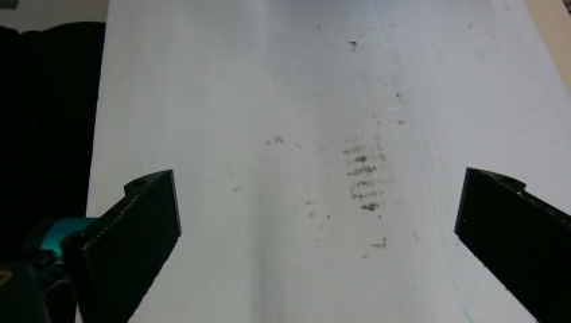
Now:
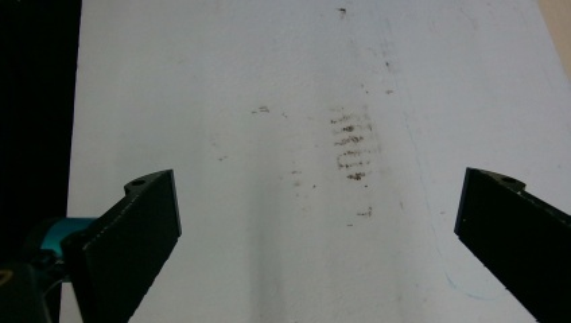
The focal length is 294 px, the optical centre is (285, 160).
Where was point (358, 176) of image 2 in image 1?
[372, 207]
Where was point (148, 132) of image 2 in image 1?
[165, 162]
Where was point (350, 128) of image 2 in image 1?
[363, 158]
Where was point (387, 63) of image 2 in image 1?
[397, 94]
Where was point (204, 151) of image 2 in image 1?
[219, 181]
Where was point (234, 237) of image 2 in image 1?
[250, 269]
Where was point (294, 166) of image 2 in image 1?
[308, 196]
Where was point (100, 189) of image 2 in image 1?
hidden
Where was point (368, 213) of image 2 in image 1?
[382, 244]
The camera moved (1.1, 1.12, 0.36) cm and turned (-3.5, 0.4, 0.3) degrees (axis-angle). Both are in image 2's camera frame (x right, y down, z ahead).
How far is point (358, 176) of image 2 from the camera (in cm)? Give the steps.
Match in image 1: (372, 207)
Lens distortion: small
Without the rotation = (372, 207) rotated by (3.5, -0.4, -0.3) degrees = (369, 188)
Disparity in y = 188 − 176 = 12 px
Pixels from centre = 188 − 160 = 28 px
Depth = (focal length × move down − pixels from centre × move ahead) / disparity = (294 × 1.12 − 28 × 0.36) / 12 = (329.28 − 10.08) / 12 = 319.2 / 12 = 26.6 cm
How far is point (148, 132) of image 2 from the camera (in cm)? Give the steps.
Match in image 1: (165, 162)
Lens distortion: small
Without the rotation = (165, 162) rotated by (3.5, -0.4, -0.3) degrees = (162, 145)
Disparity in x = 162 − 148 = 14 px
Pixels from centre = 162 − 285 = -123 px
Depth = (focal length × move right − pixels from centre × move ahead) / disparity = (294 × 1.1 − (-123) × 0.36) / 14 = (323.4 − (-44.28)) / 14 = 367.68 / 14 = 26.3 cm
